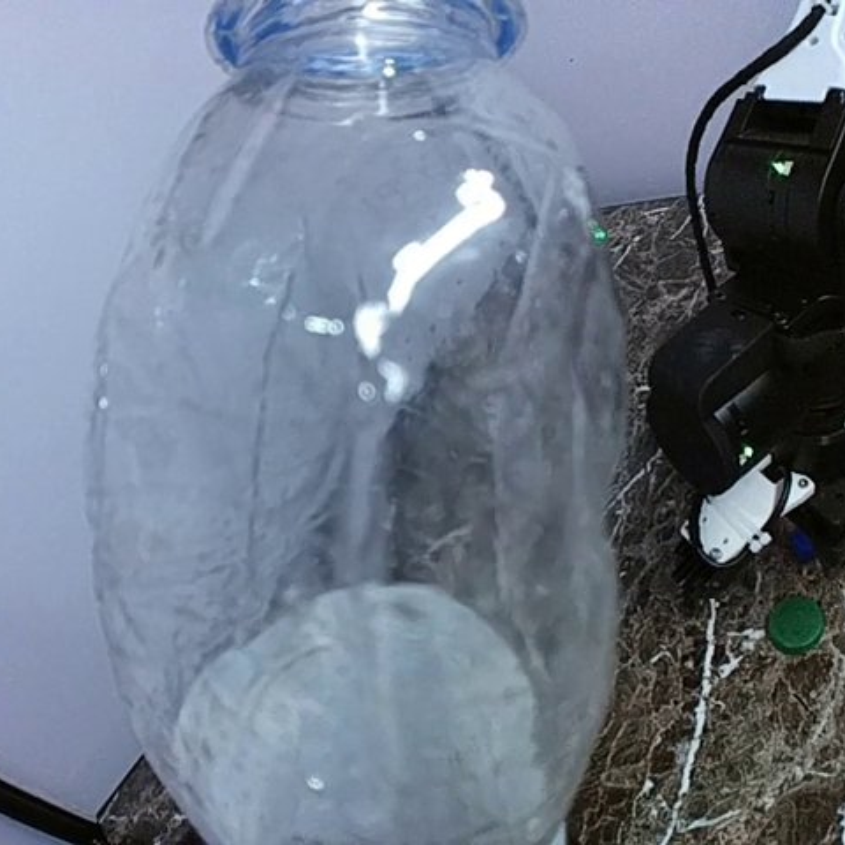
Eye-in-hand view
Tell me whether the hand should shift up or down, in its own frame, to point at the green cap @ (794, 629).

down

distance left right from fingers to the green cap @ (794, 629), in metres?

right by 0.280 metres

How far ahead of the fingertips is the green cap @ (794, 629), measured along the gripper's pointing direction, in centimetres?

16.6 centimetres

